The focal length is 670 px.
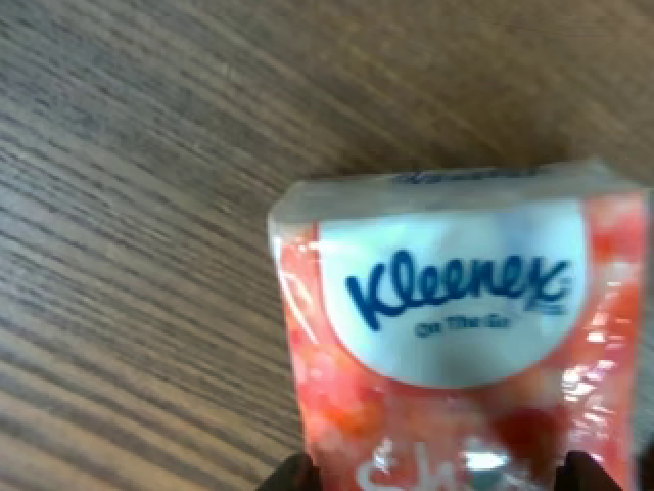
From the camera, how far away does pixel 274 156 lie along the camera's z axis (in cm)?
11.2

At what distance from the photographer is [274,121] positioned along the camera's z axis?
0.11 metres

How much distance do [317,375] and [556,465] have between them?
0.123ft

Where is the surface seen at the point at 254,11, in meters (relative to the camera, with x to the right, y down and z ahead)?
(-0.011, -0.036, 0.106)

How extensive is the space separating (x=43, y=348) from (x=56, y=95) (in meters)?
0.04

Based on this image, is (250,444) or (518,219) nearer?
(518,219)

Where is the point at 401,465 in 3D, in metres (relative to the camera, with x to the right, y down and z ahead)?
(0.011, 0.031, 0.094)

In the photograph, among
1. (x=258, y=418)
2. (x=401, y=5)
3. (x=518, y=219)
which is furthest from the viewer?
(x=258, y=418)

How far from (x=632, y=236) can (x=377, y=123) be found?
0.05 meters

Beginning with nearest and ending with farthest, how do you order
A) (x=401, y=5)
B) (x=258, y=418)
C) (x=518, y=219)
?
(x=518, y=219) → (x=401, y=5) → (x=258, y=418)

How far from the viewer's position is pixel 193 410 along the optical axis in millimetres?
125

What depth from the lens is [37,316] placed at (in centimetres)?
12.0

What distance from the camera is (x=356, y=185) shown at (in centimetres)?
10.5

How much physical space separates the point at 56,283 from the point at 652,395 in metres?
0.11

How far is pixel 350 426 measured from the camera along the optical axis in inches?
3.66

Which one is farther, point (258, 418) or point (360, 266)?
point (258, 418)

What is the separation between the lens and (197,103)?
0.11 meters

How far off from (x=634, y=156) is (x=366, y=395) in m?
0.07

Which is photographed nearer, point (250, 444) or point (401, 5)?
point (401, 5)

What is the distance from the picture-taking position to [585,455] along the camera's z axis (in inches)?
3.31

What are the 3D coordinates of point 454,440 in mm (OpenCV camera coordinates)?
(18, 28, 92)

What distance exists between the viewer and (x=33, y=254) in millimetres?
117
